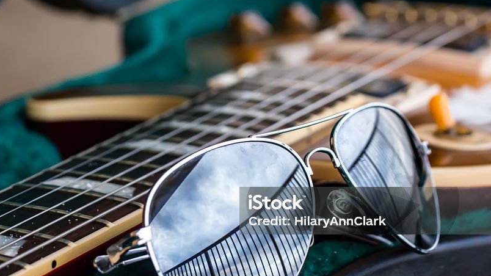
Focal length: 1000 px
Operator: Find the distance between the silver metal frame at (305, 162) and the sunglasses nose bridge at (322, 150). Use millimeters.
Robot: roughly 8 mm
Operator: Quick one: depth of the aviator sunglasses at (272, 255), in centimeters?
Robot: roughly 31 cm
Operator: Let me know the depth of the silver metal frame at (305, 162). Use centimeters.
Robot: roughly 33 cm
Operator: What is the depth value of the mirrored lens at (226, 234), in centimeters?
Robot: roughly 31 cm
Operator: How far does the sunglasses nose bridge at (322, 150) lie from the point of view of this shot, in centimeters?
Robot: roughly 33 cm
